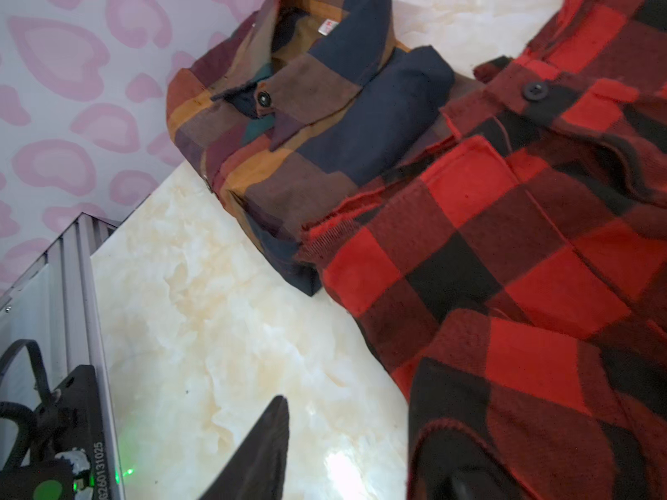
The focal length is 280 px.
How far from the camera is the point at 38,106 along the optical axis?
0.323 metres

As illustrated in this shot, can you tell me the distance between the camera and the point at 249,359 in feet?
0.690

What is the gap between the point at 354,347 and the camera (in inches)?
7.07

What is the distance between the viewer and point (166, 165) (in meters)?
0.422

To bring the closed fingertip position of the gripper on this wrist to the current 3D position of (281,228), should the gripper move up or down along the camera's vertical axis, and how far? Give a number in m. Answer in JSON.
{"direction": "up", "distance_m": 0.064}

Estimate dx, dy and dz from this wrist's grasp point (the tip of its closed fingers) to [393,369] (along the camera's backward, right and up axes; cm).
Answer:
(-6.1, 2.9, -1.2)

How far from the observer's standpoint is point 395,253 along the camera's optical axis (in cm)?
15.3

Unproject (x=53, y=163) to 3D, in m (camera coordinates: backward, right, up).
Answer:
(-0.358, -0.336, 0.097)

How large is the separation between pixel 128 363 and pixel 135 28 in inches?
13.13

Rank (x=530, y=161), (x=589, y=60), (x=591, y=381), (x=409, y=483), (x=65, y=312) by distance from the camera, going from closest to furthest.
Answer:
(x=409, y=483) < (x=591, y=381) < (x=530, y=161) < (x=589, y=60) < (x=65, y=312)

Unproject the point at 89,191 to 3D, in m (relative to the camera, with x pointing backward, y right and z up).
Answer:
(-0.394, -0.324, 0.073)

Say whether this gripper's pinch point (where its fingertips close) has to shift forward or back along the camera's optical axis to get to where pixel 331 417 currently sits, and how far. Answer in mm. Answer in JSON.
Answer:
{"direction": "forward", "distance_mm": 76}

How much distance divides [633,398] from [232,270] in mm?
254

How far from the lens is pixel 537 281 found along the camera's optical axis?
13.3 centimetres

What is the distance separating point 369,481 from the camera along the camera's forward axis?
0.494ft

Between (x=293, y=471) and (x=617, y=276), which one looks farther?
(x=293, y=471)

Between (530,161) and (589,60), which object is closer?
(530,161)

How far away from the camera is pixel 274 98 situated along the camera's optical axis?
0.242m

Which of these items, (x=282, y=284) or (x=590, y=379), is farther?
(x=282, y=284)

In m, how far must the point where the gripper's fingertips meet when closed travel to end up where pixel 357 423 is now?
0.083

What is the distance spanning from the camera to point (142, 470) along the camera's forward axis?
0.708 feet

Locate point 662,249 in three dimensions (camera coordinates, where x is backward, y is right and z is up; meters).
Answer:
(-0.117, 0.148, 0.000)

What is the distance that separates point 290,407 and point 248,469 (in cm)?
13.0

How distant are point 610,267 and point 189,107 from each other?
1.223 feet

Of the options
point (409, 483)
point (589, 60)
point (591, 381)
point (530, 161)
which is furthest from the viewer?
point (589, 60)

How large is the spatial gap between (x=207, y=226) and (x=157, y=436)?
16.8 cm

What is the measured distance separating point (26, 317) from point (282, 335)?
367mm
